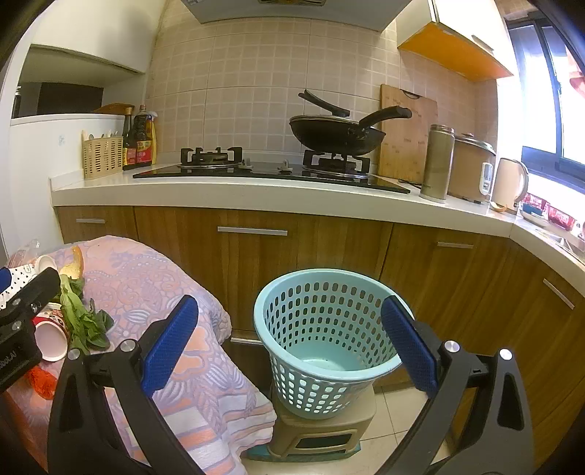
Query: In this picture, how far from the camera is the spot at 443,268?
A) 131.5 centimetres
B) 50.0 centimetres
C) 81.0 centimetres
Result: B
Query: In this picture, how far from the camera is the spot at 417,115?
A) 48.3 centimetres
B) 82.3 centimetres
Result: B
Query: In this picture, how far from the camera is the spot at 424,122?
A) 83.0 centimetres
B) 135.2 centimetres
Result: A
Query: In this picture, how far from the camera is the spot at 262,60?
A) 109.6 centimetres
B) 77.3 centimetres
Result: B
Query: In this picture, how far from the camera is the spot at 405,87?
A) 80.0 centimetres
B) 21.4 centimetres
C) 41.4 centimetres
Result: A
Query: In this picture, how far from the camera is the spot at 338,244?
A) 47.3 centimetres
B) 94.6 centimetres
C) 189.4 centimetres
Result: A
